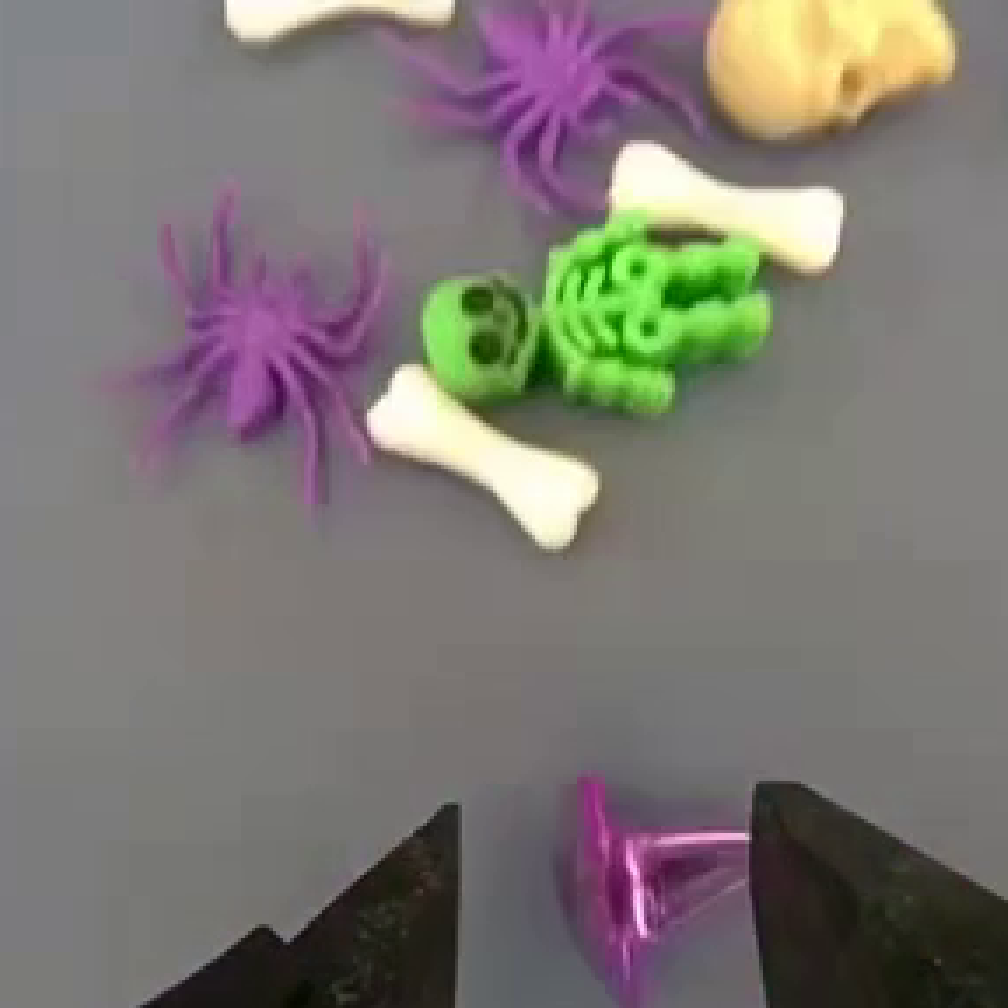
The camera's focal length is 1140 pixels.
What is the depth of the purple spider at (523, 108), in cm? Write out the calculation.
Actual size: about 3.0 cm
Edge pixels: (418, 108), (694, 108)
Apparent size = 694 - 418 = 276 px
Distance from the camera = focal length * actual size / apparent size = 1140 * 3.0 / 276 = 12.4 cm
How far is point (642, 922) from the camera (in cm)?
11.3
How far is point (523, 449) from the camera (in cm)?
11.7
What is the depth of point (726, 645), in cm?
11.9
